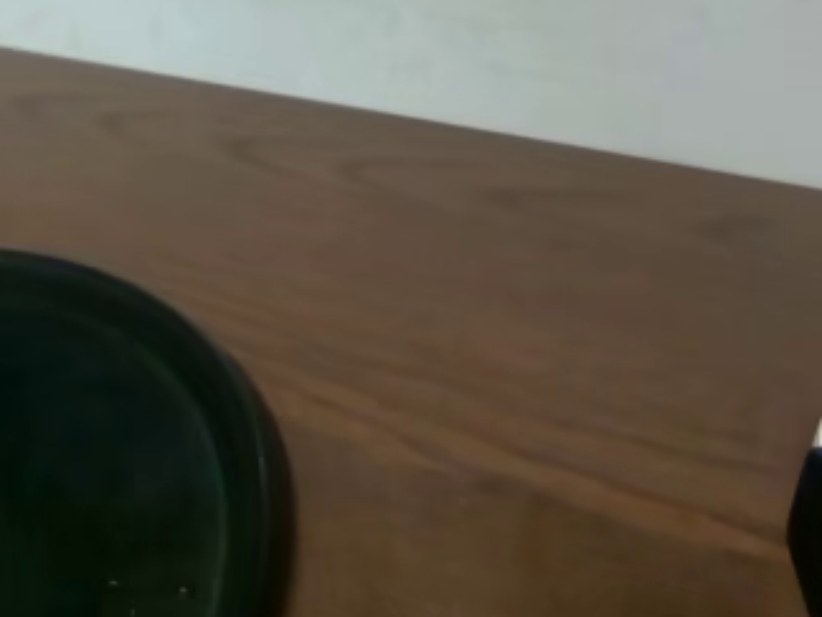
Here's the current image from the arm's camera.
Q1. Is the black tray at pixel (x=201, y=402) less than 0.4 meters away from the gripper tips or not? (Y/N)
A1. Y

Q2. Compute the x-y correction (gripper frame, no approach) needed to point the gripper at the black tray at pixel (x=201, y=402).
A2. left: 0.072 meters, down: 0.140 meters

